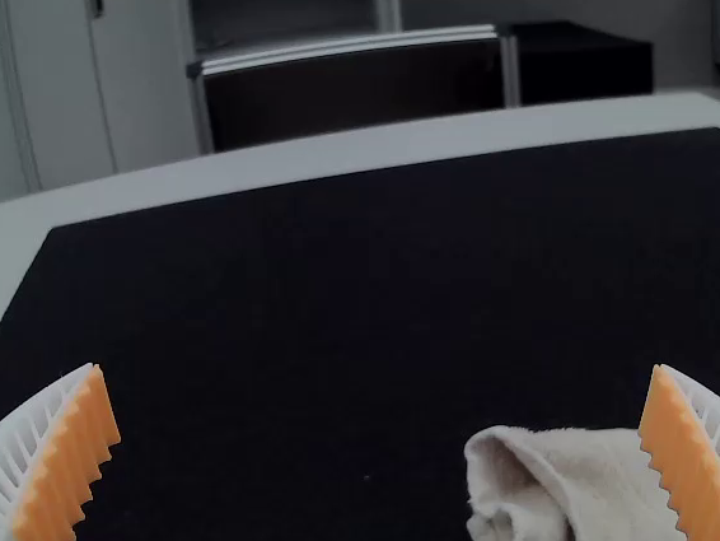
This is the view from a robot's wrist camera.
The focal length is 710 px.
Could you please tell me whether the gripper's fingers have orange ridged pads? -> Yes, they do.
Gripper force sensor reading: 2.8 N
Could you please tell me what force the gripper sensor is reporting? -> 2.8 N
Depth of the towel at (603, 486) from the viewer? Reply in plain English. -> The camera is 290 mm from the towel at (603, 486).
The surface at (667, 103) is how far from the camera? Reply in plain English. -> Estimated at 1116 mm.
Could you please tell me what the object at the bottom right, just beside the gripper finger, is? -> A pale, folded cloth
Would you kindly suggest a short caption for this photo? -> Robot gripper above a tabletop
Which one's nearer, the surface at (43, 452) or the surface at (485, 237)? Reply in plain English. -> The surface at (43, 452), it seems.
